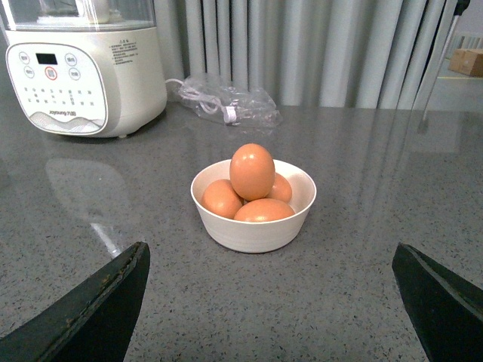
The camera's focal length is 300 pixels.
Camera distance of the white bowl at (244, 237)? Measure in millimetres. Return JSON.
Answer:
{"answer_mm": 252}
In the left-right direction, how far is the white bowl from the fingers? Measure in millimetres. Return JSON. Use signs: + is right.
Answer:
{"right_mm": -7}
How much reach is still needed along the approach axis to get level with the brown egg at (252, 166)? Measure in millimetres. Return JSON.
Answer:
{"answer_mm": 161}
